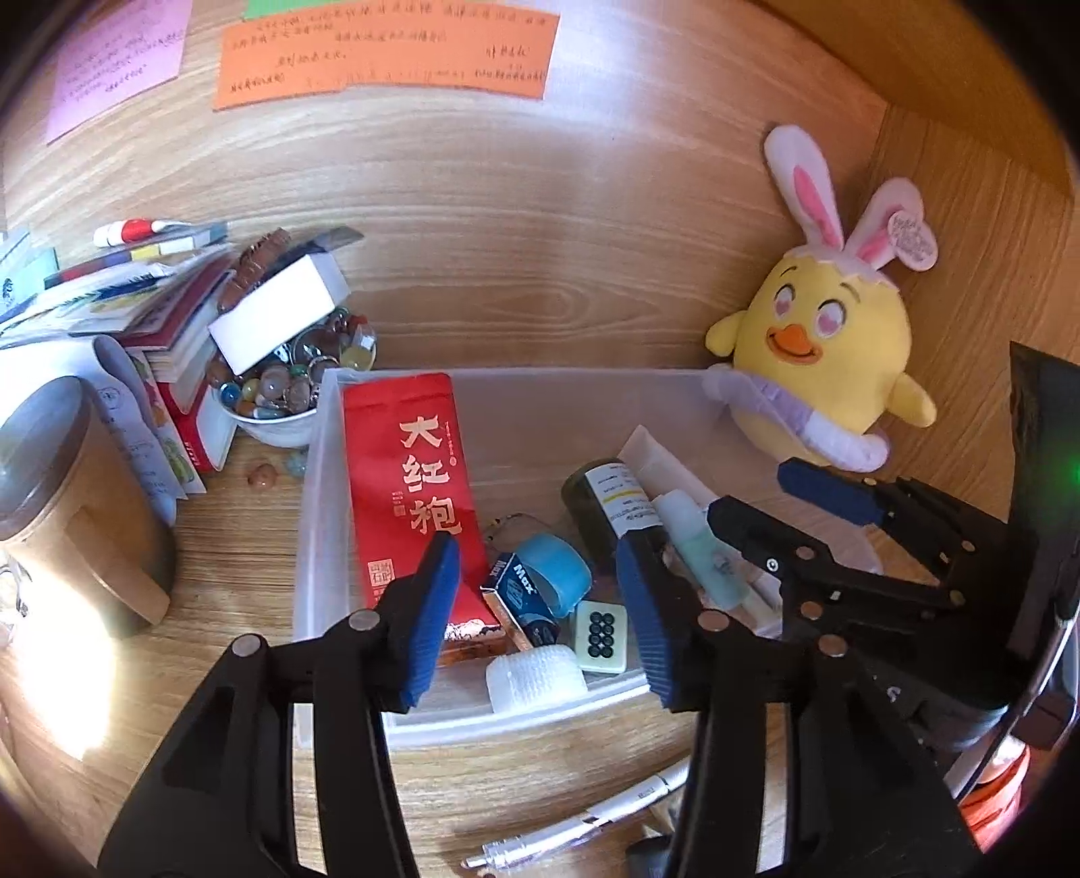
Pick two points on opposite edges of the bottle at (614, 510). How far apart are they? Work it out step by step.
Actual size: about 3.9 cm
Opposite edges: (578, 528), (647, 495)
Size in pixels = sqrt((647 - 578)^2 + (528 - 495)^2) = 76 px
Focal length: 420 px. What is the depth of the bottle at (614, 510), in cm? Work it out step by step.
Distance = focal length * actual size / size in pixels = 420 * 3.9 / 76 = 21.6 cm
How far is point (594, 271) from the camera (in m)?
0.293
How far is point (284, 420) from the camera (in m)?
0.187
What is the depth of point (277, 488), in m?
0.215
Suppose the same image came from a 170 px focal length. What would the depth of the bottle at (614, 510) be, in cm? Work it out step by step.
Distance = focal length * actual size / size in pixels = 170 * 3.9 / 76 = 8.7 cm
